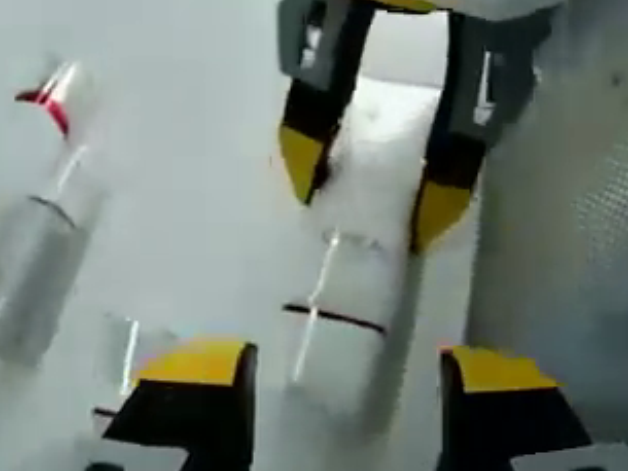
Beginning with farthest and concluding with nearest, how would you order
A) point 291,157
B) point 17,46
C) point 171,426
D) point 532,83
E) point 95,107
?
point 17,46
point 95,107
point 291,157
point 532,83
point 171,426

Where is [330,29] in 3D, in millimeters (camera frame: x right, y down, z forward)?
(5, -70, 139)

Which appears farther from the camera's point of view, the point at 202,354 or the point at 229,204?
the point at 229,204

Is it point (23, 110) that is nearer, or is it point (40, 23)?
point (23, 110)

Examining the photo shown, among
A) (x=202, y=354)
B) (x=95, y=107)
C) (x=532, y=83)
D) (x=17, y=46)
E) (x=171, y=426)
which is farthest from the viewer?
(x=17, y=46)

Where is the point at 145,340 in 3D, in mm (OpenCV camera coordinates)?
(-69, 45, 167)

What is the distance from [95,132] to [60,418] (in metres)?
0.174

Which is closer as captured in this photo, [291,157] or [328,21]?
[328,21]

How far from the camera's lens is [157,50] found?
287mm

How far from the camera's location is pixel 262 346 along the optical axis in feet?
0.609

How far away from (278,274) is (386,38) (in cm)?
18.3

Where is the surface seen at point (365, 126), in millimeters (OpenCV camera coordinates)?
(29, -60, 237)

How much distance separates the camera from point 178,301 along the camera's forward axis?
197 mm

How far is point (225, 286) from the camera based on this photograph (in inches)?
7.85

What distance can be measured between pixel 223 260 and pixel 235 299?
0.83 inches

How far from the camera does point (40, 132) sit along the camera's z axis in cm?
21.6

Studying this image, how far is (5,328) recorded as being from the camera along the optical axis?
167 mm

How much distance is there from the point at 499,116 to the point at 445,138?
21 mm

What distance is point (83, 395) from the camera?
175 mm

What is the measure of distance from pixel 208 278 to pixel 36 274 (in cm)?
8.9

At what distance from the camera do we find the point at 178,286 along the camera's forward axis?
20.0 centimetres

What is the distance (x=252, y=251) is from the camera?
0.679 feet

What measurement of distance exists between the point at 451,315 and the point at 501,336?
25 mm
